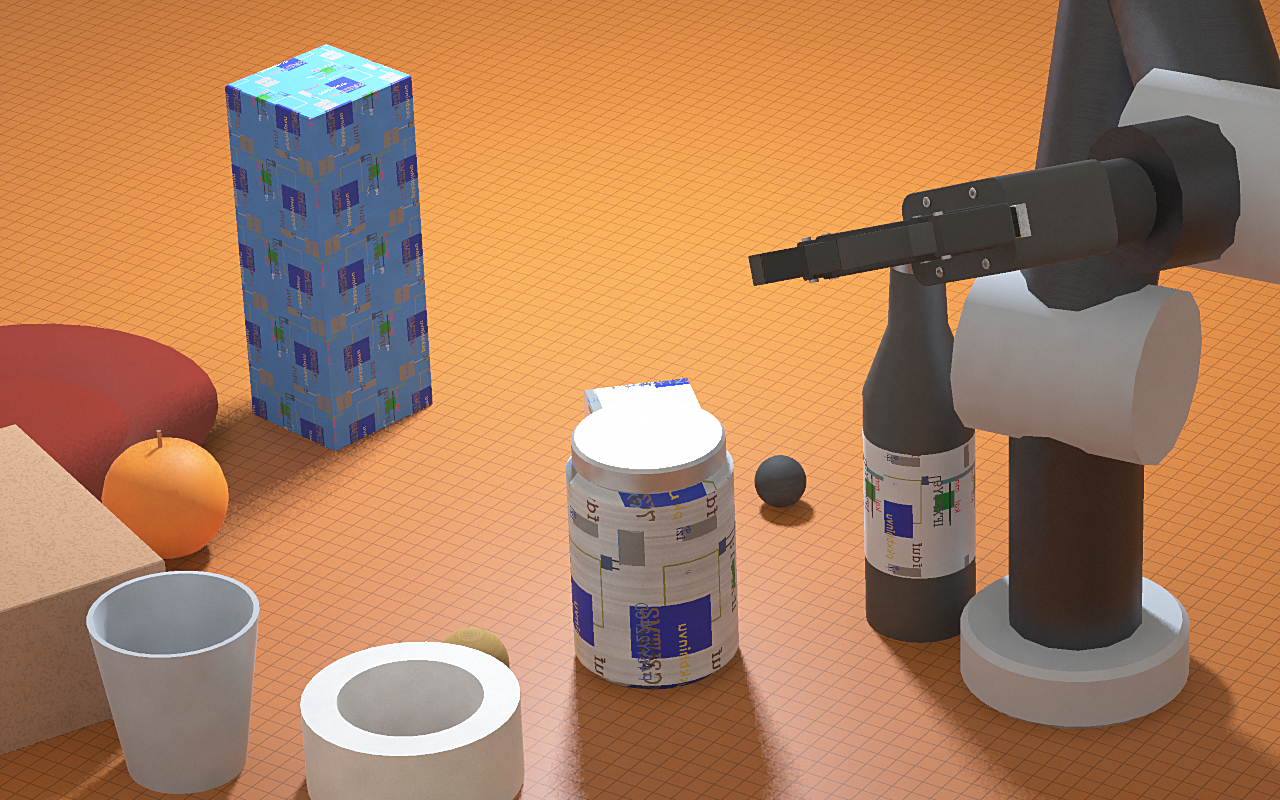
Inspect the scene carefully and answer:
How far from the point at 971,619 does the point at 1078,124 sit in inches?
11.25

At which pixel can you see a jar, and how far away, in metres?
(652, 544), 2.381 metres

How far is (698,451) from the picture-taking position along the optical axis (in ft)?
7.814

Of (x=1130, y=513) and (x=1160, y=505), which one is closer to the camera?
(x=1130, y=513)

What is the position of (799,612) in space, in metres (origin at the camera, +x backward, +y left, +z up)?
(-2.495, -0.087, -0.116)

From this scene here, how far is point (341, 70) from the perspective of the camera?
104.02 inches

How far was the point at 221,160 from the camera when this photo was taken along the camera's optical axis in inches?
120.44

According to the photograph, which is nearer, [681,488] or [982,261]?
[982,261]

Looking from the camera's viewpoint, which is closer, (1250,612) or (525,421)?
(1250,612)

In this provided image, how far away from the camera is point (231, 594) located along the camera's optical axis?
2.369 m

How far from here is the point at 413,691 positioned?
2.380m

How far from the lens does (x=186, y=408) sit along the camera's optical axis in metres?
2.711

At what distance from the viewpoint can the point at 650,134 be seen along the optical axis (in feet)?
10.076

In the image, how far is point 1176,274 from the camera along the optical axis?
9.354ft

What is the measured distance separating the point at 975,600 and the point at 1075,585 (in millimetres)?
83

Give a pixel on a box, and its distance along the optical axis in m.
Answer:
(330, 245), 2.626 m

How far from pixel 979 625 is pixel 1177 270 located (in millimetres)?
517

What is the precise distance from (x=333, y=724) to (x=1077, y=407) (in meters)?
0.410

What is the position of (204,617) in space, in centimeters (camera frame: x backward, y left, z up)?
(-238.2, 22.8, -11.4)
